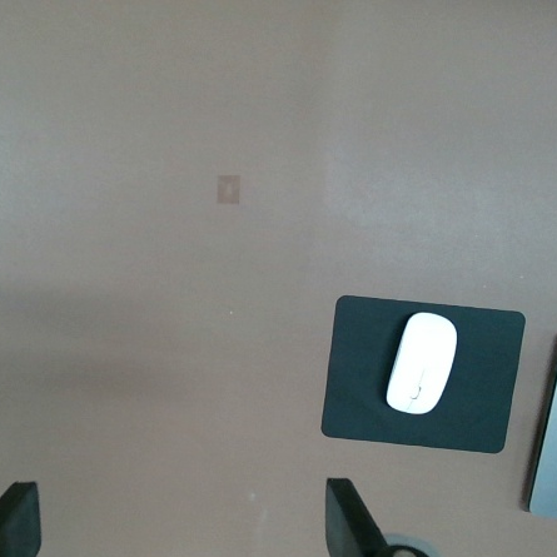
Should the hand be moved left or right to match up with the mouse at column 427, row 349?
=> right
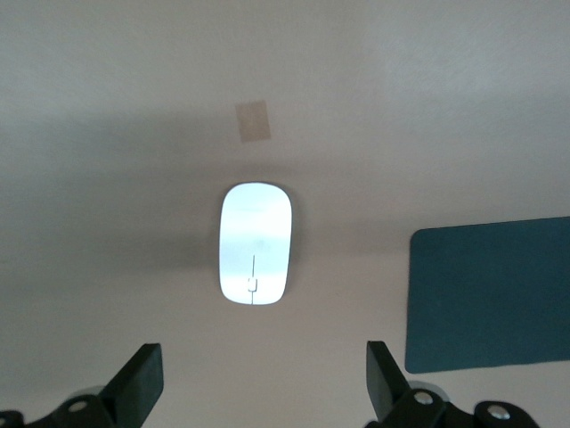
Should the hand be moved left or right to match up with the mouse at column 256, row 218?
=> left
